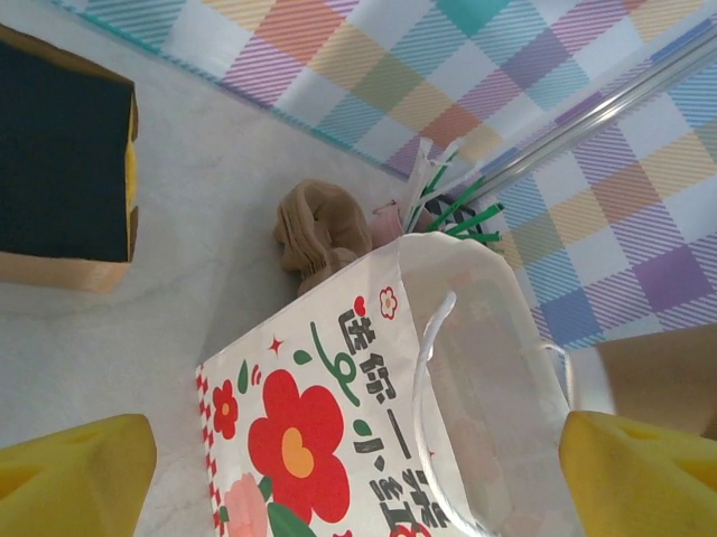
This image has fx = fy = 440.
Q: Which one is more in the foreground, the point at (106, 311) or the point at (690, 22)?
A: The point at (106, 311).
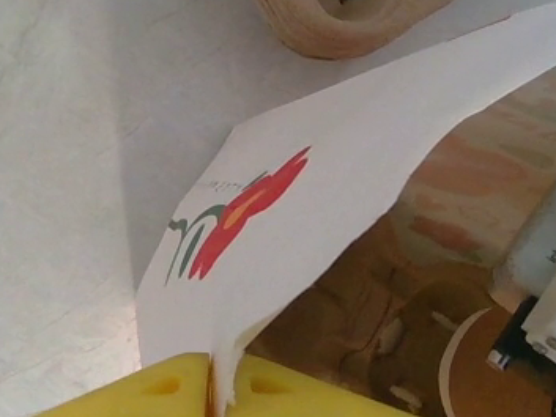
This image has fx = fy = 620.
Q: Which one is more in the foreground, the point at (389, 54) or the point at (172, 375)?
A: The point at (172, 375).
